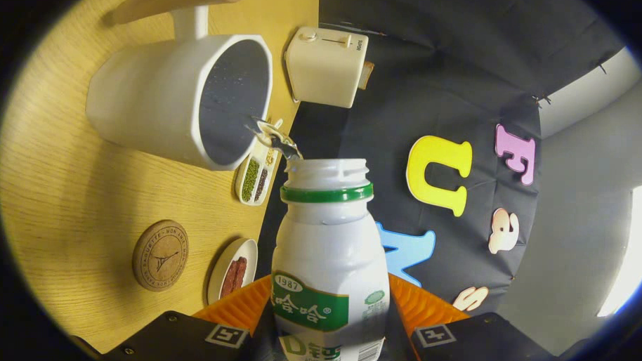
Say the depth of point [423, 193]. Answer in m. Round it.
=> 0.72
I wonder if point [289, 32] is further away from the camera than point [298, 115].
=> no
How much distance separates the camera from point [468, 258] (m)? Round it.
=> 0.71
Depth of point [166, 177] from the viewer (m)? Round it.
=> 0.19
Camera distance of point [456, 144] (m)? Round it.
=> 0.72
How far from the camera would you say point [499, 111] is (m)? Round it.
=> 0.72
